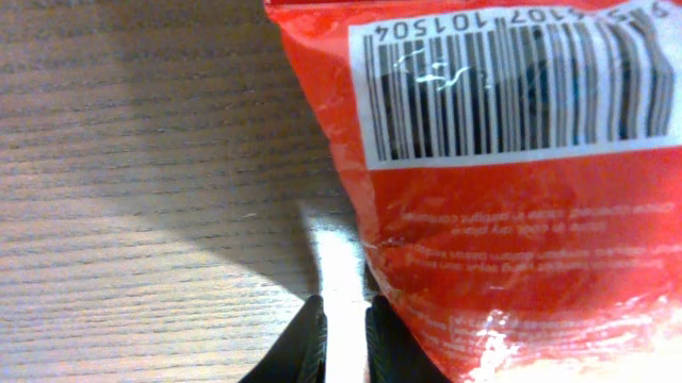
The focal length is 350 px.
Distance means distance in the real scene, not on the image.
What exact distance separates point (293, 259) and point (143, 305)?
0.153 feet

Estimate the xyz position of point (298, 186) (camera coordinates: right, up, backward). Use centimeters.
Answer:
(-1.0, 0.1, -8.0)

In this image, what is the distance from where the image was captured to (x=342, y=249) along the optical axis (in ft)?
0.29

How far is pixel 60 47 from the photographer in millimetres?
64

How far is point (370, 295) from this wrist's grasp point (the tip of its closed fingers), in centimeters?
1.0

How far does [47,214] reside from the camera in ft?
0.27

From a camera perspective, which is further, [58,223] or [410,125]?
[58,223]

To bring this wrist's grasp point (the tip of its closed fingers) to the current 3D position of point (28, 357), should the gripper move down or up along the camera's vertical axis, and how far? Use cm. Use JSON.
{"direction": "down", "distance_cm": 1.8}

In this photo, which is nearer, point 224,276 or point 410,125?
point 410,125

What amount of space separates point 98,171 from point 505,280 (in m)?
0.09

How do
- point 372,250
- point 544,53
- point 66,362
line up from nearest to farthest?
point 544,53 → point 372,250 → point 66,362

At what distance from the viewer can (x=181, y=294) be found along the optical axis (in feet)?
0.31

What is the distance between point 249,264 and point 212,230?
0.01 meters

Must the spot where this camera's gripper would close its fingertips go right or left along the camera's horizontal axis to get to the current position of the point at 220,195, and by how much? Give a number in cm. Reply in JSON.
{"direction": "left", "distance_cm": 2.8}

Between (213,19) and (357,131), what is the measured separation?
0.03 meters

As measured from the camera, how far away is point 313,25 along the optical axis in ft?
0.20

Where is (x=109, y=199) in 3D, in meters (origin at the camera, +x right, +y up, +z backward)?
(-0.055, -0.002, -0.080)

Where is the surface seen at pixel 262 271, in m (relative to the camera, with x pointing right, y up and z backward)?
(-0.022, -0.021, -0.092)

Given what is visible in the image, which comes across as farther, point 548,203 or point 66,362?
point 66,362

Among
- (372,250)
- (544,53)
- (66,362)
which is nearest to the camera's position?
(544,53)

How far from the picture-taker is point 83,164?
0.248 ft

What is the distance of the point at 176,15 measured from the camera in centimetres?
6.2

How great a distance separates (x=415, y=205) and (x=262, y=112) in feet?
0.12

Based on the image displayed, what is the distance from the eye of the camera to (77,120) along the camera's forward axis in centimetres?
7.1

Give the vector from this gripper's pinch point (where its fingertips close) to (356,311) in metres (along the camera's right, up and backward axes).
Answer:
(0.005, -0.001, -0.006)

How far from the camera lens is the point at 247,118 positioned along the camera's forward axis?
0.07 meters
